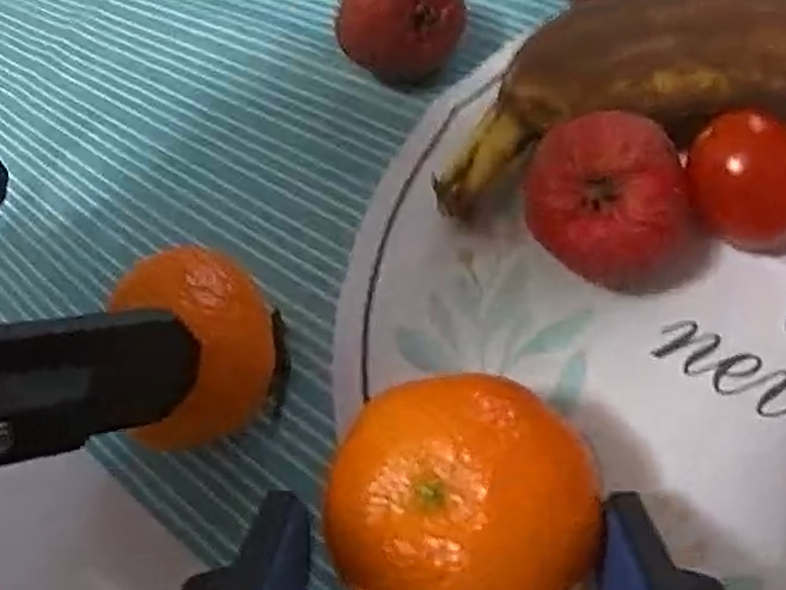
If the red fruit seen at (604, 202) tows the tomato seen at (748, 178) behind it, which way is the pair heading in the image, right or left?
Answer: Left.
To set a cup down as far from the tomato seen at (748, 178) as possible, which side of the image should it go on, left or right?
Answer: Left.
